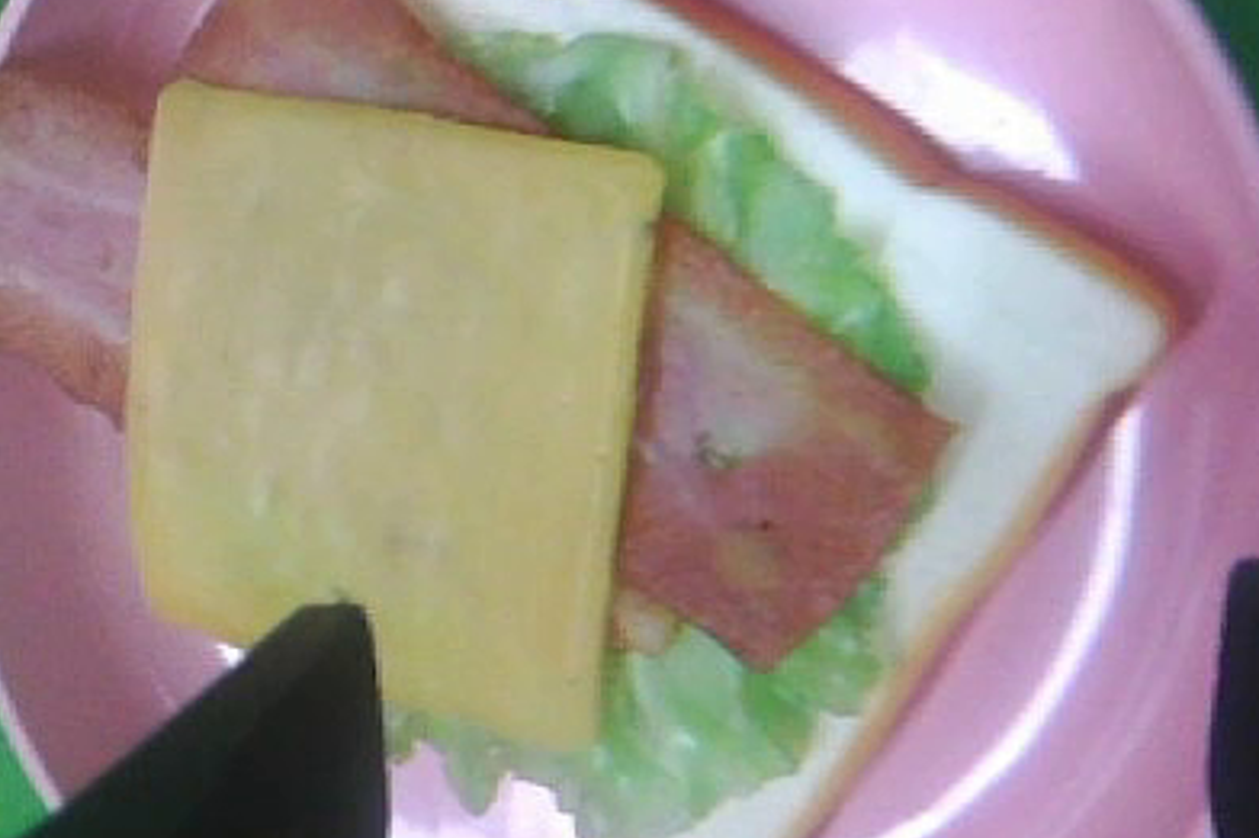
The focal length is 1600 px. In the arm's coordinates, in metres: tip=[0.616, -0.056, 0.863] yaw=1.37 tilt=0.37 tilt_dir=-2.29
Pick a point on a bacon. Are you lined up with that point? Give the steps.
Bacon: at (785, 460)
Spot straight below the gripper: (989, 388)
Error right in the picture ≈ -0.025 m
Error up in the picture ≈ -0.010 m
Picture right, in the arm's axes = (cos(yaw), sin(yaw)) = (cos(1.37), sin(1.37)) = (0.199, 0.980)
Picture up, in the arm's axes = (-sin(yaw), cos(yaw)) = (-0.980, 0.199)
Move = error right × picture right + error up × picture up = -0.025 × (0.199, 0.980) + (-0.010) × (-0.980, 0.199) = (0.005, -0.026) m
Goal = tip + move = (0.616, -0.056) + (0.005, -0.026) = (0.621, -0.082) m
Length of the move = √(0.005² + (-0.026)²) = 0.026 m
Lined up (within 0.02 m)? 0.026 ≥ 0.02, so no
